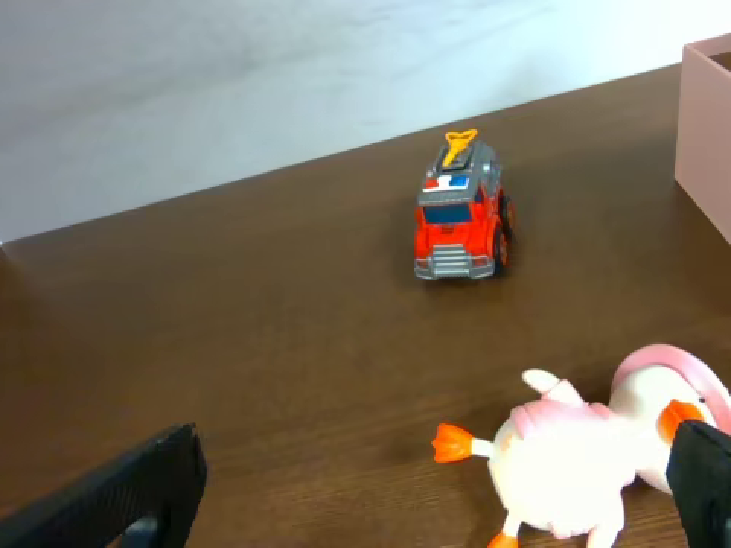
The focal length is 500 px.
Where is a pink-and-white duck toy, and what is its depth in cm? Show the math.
Location: (571, 448)
Endpoints: (501, 501), (708, 370)
Apparent size = √((708 − 501)² + (501 − 370)²) = 245 px
True size ≈ 10.1 cm
Depth = focal length × true size ÷ apparent size = 500 × 10.1 ÷ 245 = 20.6 cm
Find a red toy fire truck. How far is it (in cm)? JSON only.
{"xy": [463, 215], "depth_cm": 32.3}
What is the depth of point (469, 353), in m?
0.30
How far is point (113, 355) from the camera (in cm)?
39.2
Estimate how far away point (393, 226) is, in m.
0.44
